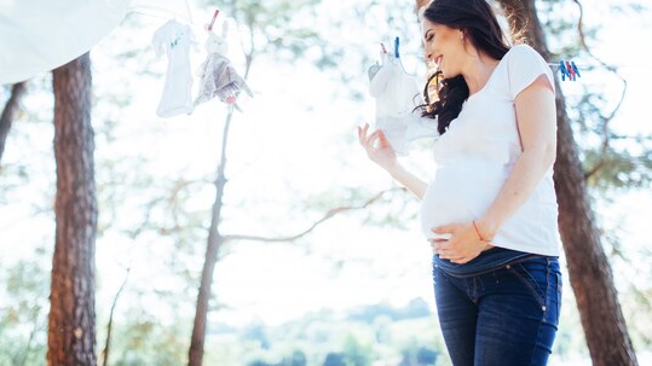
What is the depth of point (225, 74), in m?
2.07
